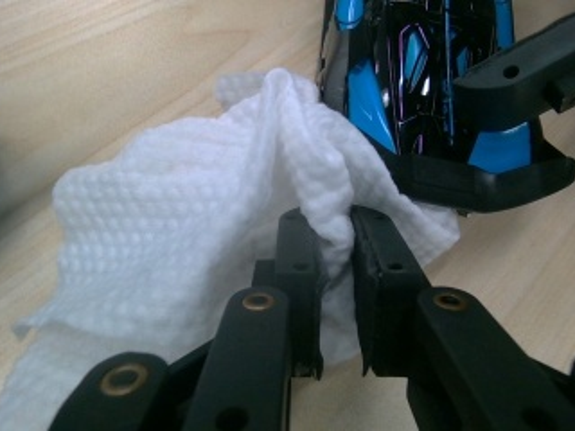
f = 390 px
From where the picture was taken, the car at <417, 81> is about four inches away.
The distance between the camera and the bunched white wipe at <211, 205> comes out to three inches.
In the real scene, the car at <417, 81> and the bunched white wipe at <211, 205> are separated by three inches, point to point.
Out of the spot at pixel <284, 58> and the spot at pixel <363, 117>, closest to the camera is the spot at pixel <363, 117>.
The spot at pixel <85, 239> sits four inches from the camera.
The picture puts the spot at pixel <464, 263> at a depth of five inches.
